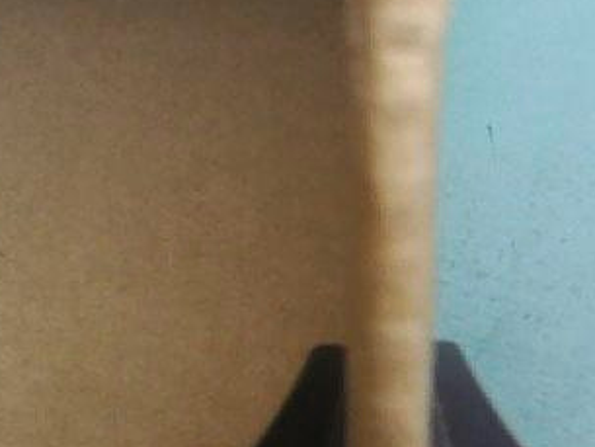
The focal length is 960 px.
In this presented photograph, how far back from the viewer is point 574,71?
431 millimetres

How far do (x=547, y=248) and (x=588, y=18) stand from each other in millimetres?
113

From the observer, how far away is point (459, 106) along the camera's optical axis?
43.7 cm

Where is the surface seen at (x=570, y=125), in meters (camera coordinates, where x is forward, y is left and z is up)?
(0.425, -0.123, 0.044)

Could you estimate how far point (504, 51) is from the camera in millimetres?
440

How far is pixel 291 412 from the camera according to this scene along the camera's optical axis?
0.100 m

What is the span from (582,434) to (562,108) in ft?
0.468

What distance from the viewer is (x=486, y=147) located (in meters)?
0.429

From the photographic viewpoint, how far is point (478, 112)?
0.435 m

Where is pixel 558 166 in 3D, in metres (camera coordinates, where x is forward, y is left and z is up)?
(0.421, -0.116, 0.025)

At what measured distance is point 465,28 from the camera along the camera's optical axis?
0.447 metres

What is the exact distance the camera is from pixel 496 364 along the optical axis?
403 millimetres

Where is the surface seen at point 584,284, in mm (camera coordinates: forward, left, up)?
(405, -122, -26)

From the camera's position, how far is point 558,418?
392 mm
